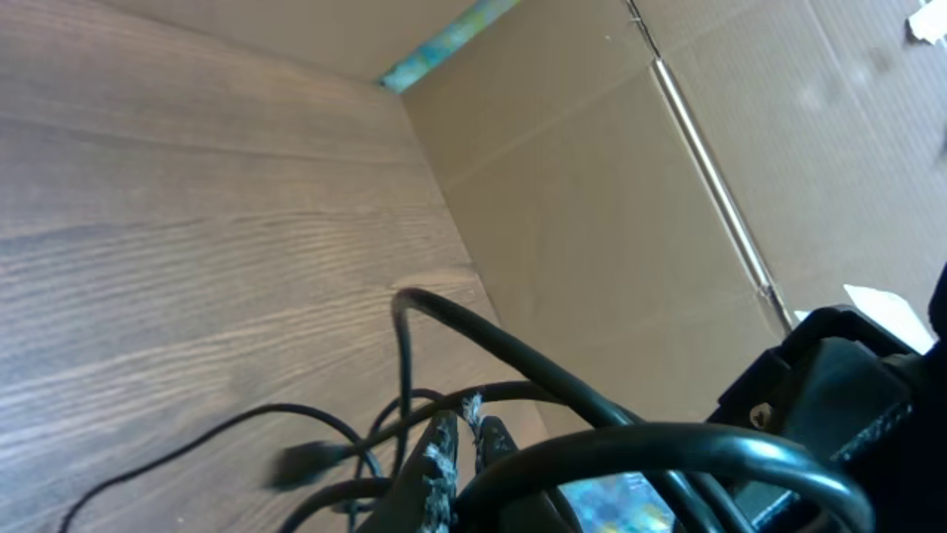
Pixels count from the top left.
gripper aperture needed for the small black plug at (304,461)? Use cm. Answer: I'd say 4.0 centimetres.
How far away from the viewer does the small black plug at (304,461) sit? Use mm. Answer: It's 489 millimetres away.
